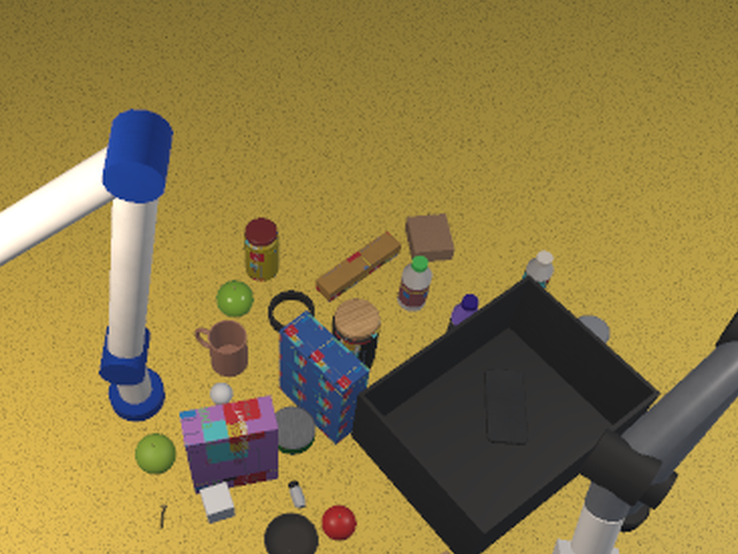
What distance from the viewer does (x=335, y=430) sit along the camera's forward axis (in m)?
1.60

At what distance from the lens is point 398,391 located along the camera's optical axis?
1636 mm

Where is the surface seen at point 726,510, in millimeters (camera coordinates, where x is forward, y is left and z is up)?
(1648, -611, -406)

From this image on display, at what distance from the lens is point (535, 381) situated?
1.76m

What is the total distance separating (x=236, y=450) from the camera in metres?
1.45

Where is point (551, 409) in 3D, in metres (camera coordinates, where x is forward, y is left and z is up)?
(1.725, -0.332, -0.247)

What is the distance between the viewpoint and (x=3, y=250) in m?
1.13

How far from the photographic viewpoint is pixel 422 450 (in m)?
1.66

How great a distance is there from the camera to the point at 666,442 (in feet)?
3.94

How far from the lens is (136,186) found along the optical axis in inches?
42.97

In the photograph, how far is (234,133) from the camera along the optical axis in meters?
2.06

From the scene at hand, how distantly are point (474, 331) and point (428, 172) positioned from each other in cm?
48.3

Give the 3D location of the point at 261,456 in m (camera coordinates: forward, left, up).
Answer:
(1.498, 0.181, -0.302)
